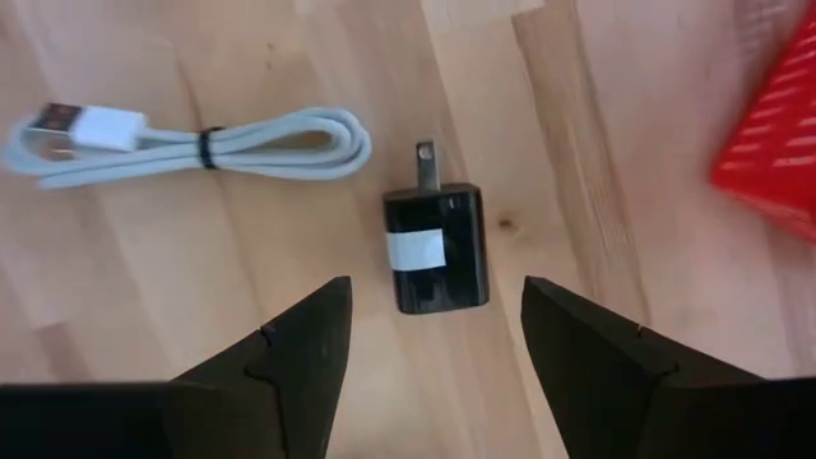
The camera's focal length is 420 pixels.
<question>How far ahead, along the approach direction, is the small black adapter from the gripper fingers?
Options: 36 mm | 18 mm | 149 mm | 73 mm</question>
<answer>36 mm</answer>
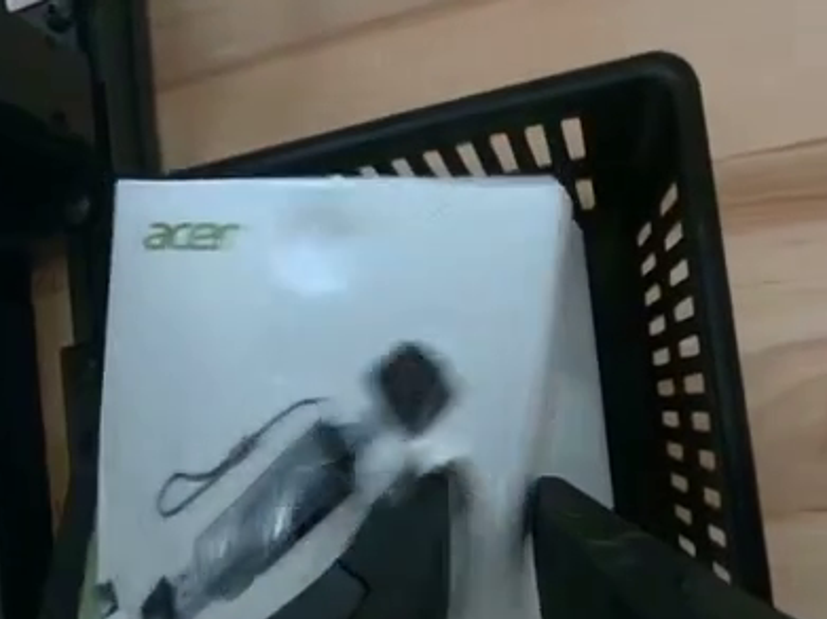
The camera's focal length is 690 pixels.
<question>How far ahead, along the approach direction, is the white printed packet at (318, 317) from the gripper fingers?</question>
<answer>7 mm</answer>
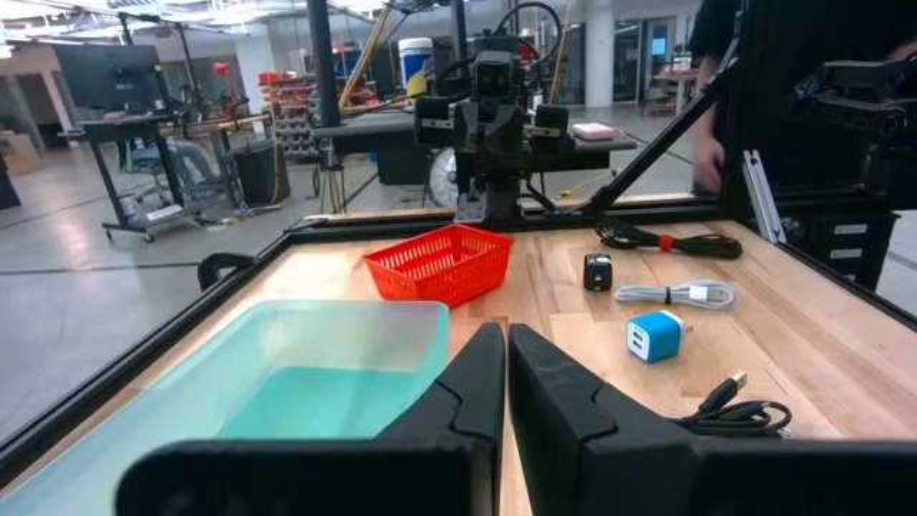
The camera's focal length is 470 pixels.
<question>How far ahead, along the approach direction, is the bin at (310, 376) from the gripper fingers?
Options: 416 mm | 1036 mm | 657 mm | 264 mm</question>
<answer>264 mm</answer>
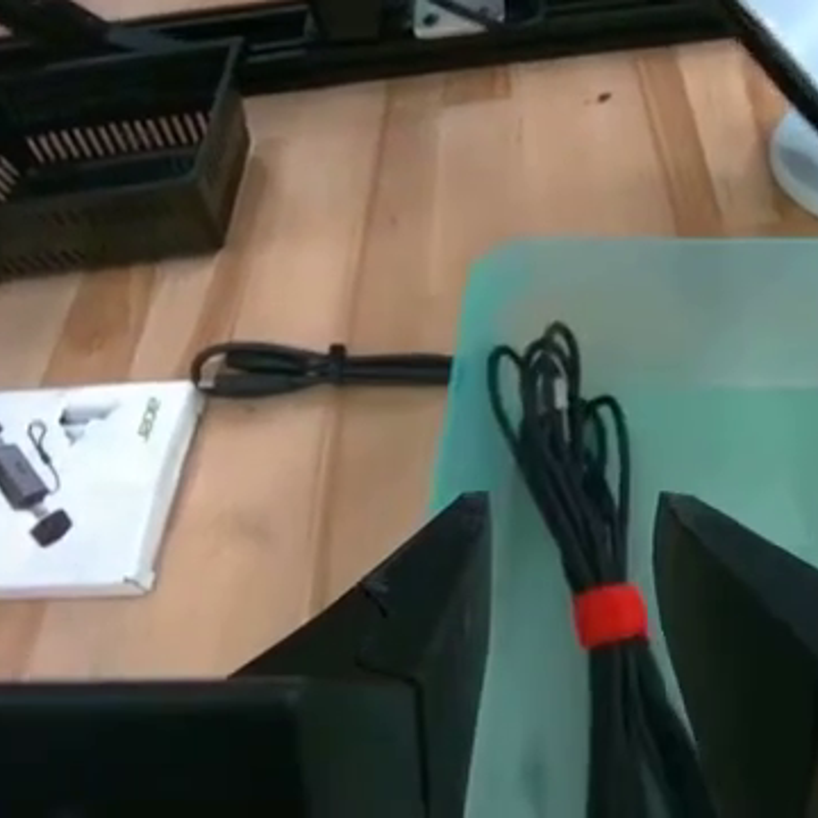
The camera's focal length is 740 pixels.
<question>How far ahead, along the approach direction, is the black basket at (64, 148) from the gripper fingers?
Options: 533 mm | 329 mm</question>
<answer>329 mm</answer>
